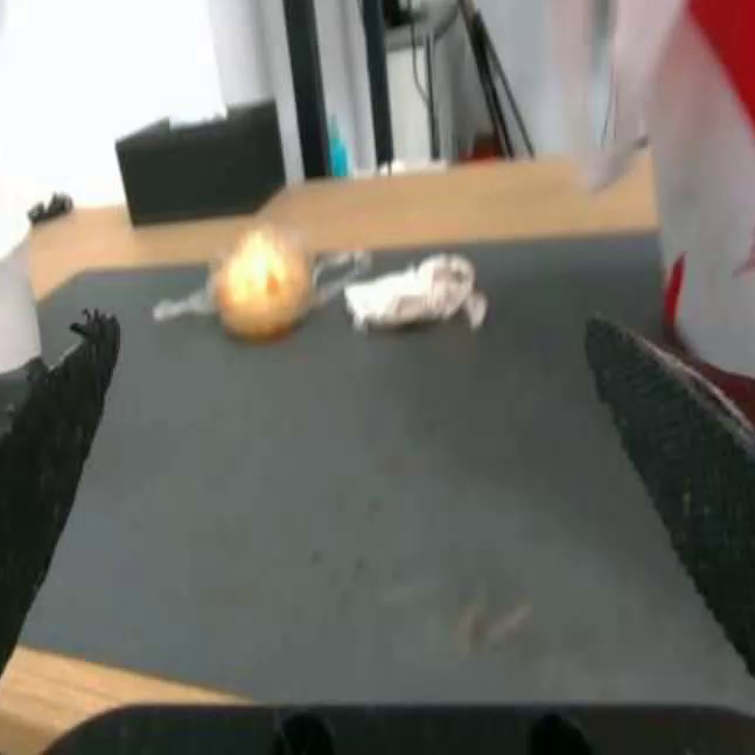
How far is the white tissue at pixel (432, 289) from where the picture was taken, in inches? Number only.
16.6
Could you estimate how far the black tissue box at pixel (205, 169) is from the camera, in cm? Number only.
76.0
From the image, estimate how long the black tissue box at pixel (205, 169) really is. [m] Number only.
0.225
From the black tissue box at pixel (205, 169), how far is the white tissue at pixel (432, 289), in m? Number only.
0.433
